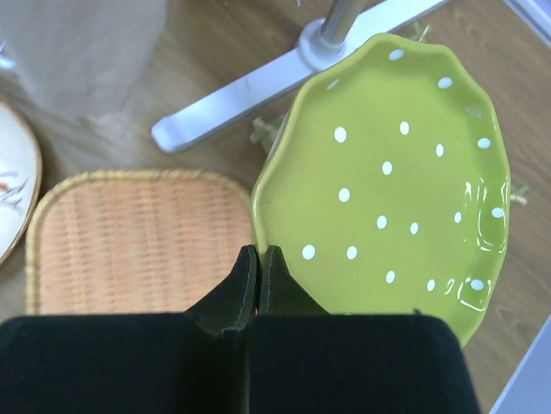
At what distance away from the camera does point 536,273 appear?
38.8 centimetres

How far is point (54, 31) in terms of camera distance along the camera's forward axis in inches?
5.55

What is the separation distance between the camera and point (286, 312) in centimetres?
7.7

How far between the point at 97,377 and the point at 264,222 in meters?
0.123

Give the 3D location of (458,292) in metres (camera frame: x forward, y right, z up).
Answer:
(0.221, 0.119, -0.055)

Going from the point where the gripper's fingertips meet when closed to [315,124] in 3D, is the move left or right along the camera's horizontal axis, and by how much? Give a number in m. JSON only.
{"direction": "right", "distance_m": 0.024}

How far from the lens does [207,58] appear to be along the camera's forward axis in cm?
33.3

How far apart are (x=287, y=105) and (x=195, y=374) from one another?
32.5cm

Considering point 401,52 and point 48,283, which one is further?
point 48,283

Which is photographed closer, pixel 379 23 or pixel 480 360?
pixel 379 23

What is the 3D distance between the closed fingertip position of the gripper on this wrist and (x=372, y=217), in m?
0.068

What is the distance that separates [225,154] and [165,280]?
0.131 m

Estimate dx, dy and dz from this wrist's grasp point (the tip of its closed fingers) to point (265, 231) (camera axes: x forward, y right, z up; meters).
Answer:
(0.003, 0.001, 0.009)

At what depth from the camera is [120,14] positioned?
0.550 feet

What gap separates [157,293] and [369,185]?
0.222m

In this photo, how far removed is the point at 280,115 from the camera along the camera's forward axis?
0.340 m

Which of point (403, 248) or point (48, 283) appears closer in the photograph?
point (403, 248)

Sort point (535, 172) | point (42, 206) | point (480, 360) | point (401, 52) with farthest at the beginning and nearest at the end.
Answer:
point (535, 172) > point (480, 360) > point (42, 206) > point (401, 52)

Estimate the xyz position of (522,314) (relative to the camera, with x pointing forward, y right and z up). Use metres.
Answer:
(0.382, 0.279, -0.120)

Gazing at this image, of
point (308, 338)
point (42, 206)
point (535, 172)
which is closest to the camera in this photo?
point (308, 338)

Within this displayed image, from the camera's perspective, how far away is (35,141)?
0.926 feet

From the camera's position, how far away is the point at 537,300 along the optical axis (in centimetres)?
38.6

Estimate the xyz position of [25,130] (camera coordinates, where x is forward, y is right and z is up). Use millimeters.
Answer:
(280, -212, 65)

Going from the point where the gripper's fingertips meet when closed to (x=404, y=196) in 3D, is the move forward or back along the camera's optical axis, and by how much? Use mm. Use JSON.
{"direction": "forward", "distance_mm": 43}

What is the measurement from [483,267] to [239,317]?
0.674ft

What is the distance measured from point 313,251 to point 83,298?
0.764 feet

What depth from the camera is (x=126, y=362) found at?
0.102 feet
